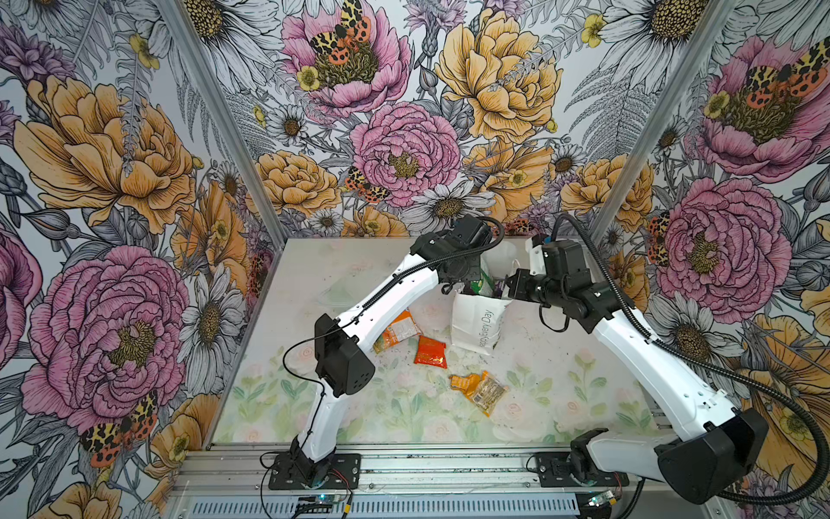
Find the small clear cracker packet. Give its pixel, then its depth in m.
(488, 392), 0.857 m
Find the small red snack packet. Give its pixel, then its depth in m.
(428, 351), 0.923 m
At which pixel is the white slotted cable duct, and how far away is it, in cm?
(612, 505), 71.5 cm
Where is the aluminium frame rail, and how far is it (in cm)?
(384, 468), 76.6 cm
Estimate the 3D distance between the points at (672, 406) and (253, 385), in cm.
91.0
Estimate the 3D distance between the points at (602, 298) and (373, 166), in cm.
77.3
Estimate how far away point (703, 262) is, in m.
0.80
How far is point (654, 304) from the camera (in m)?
0.97
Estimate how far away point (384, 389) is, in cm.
87.7
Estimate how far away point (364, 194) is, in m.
1.11
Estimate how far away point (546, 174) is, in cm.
107.1
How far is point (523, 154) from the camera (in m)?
1.01
